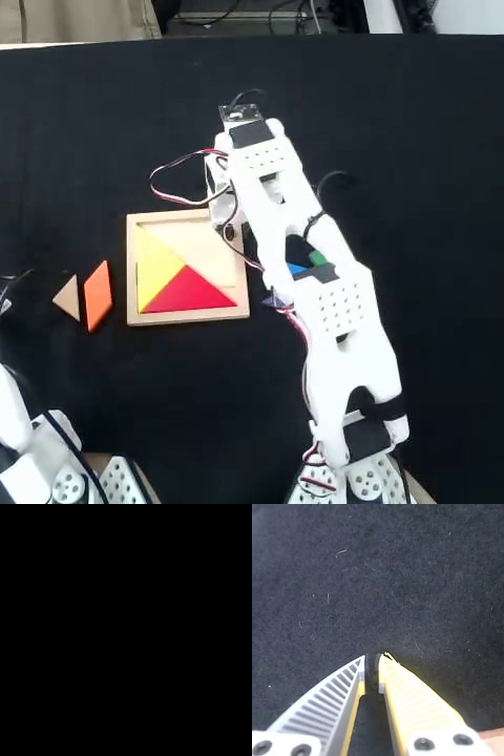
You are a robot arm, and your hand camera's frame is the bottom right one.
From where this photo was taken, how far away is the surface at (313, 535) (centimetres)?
12.8
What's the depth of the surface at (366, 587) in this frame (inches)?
5.2
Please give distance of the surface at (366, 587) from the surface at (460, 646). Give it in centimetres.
6.3
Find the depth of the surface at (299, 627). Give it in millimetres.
131
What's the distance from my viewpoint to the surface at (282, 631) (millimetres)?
131
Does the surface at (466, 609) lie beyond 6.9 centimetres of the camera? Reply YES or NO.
YES
